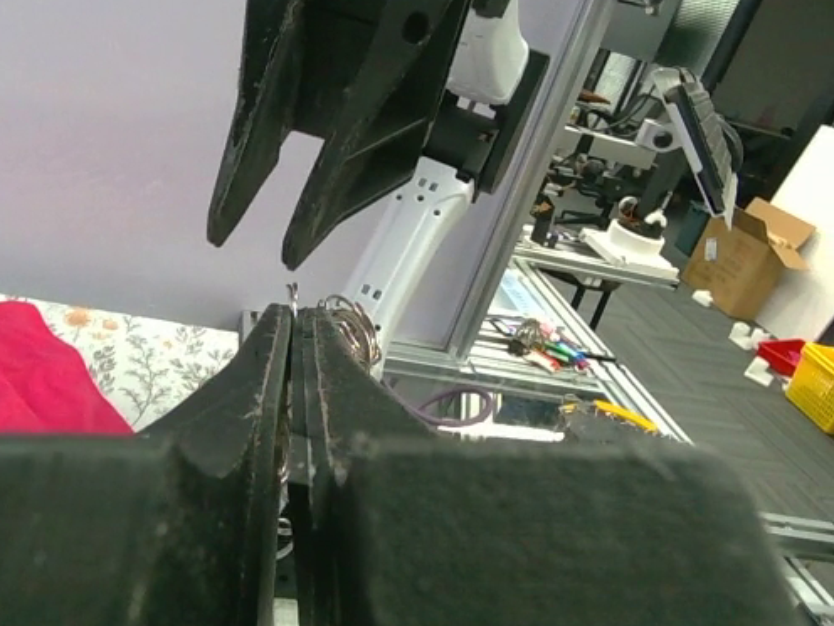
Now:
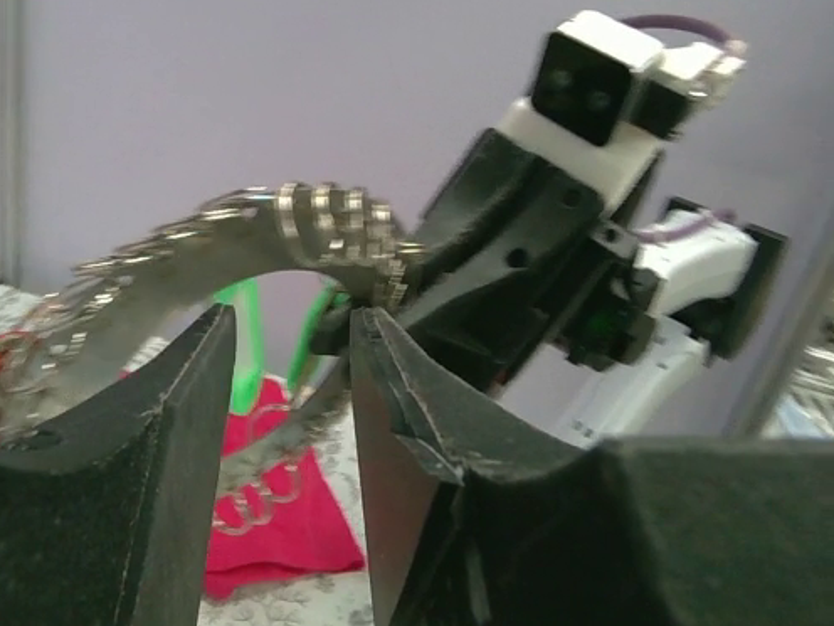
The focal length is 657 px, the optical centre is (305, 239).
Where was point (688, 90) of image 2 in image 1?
moved
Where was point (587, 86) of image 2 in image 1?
moved
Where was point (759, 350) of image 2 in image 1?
[492, 217]
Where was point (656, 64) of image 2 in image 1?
moved
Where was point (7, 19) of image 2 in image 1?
out of view
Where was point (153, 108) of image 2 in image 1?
out of view
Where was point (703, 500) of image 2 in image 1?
on the gripper
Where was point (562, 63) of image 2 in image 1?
moved
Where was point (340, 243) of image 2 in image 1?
moved
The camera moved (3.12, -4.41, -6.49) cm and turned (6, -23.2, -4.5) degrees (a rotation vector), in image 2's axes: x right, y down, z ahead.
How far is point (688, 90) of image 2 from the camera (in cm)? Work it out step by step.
Match in image 1: it moved, so can't triangulate
Estimated depth ~ 24.1 cm
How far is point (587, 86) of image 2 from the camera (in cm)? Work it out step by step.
Match in image 1: it moved, so can't triangulate
Estimated depth ~ 24.8 cm
